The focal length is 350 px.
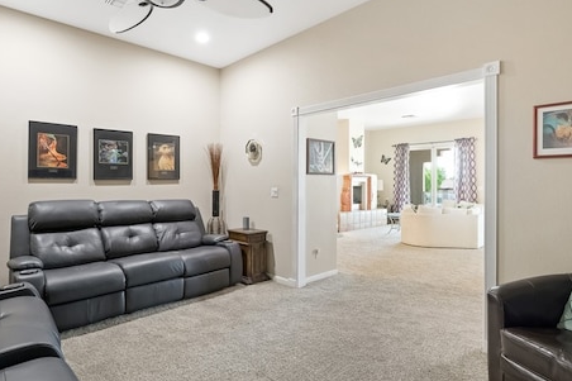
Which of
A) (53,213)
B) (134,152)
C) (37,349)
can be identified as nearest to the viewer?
(37,349)

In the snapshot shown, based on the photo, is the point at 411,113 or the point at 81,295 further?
the point at 411,113

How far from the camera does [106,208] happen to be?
384cm

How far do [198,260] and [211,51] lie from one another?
2.80 metres

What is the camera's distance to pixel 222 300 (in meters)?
3.85

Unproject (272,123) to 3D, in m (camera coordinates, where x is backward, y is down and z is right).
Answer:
(-4.62, -0.90, -0.20)

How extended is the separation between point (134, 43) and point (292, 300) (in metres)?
3.77

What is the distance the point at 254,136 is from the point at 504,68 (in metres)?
2.93

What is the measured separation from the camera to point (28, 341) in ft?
5.41

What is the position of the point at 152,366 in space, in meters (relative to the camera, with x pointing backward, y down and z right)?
(-2.46, 1.25, -0.96)

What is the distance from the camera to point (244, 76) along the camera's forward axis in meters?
4.97

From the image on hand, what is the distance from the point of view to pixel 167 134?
4.70m

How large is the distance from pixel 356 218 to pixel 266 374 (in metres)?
7.45

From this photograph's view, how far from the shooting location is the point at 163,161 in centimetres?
466

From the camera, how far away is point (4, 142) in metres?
3.31

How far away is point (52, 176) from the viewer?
364 centimetres

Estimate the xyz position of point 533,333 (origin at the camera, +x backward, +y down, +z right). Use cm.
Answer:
(-217, 80, 137)

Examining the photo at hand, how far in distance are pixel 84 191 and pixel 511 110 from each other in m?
4.27

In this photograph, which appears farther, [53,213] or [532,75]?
[53,213]

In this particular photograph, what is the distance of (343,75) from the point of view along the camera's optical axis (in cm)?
385

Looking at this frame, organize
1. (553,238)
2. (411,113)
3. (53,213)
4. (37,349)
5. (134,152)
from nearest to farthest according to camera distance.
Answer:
(37,349)
(553,238)
(53,213)
(134,152)
(411,113)

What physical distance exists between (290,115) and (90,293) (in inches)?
116

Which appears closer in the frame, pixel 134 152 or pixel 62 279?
pixel 62 279
